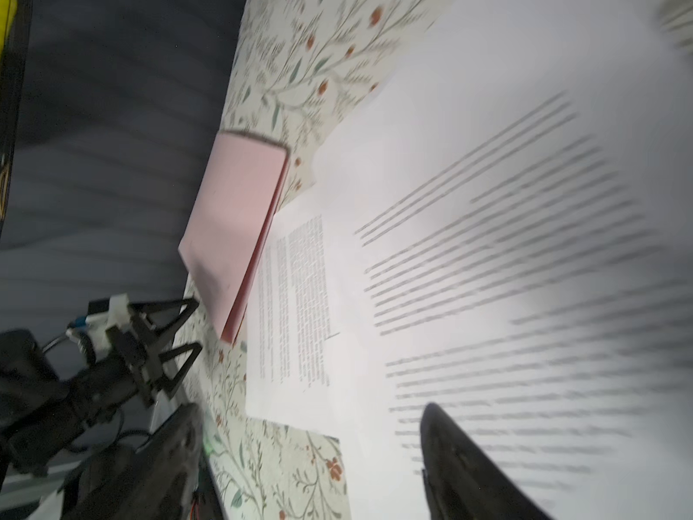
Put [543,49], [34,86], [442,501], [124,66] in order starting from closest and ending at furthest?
1. [442,501]
2. [543,49]
3. [34,86]
4. [124,66]

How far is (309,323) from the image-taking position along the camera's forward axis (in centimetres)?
27.1

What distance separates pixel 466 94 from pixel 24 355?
16.82 inches

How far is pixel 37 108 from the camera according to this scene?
398mm

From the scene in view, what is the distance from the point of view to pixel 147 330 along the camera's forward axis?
1.010 ft

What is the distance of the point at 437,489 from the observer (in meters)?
0.09

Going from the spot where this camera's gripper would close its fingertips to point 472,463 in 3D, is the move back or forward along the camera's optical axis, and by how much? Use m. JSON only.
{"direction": "back", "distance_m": 0.020}

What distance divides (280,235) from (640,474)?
29.1 cm

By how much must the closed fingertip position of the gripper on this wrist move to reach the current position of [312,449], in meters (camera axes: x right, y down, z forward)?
(-0.018, 0.101, 0.154)

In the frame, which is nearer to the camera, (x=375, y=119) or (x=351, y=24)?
(x=375, y=119)

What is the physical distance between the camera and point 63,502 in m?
0.30

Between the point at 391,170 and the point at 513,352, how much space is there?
0.13 m

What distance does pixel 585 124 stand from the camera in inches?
5.72

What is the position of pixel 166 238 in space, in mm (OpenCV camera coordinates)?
(-381, -43, 574)

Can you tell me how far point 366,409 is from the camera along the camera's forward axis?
0.697 ft

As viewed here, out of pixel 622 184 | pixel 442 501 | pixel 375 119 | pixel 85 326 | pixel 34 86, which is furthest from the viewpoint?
pixel 34 86

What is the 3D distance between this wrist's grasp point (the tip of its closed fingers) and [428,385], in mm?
109

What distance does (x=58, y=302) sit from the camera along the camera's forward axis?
481mm

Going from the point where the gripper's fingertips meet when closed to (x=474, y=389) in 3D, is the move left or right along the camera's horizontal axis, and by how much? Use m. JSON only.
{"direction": "right", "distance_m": 0.079}

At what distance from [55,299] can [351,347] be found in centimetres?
59.3

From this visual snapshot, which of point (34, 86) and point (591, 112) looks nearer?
point (591, 112)

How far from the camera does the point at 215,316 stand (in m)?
0.39

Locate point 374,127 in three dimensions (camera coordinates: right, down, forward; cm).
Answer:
(2.0, -10.1, 24.0)

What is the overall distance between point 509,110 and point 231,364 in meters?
0.38

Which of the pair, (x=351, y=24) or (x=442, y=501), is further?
(x=351, y=24)

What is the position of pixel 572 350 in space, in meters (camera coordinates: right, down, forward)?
(0.096, 0.036, 0.140)

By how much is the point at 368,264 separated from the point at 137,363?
0.903 feet
